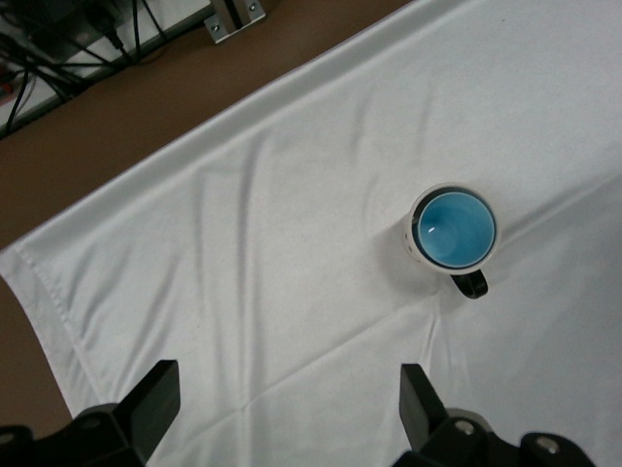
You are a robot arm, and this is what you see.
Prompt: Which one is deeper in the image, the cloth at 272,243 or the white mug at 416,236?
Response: The cloth.

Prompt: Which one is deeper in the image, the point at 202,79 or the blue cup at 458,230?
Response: The point at 202,79.

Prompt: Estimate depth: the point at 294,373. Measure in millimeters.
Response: Roughly 466 mm.

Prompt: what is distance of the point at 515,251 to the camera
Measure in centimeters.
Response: Roughly 45.7 cm.

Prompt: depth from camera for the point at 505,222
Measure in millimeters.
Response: Roughly 462 mm.

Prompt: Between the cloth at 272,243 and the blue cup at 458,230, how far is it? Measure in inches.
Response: Roughly 9.0 in.

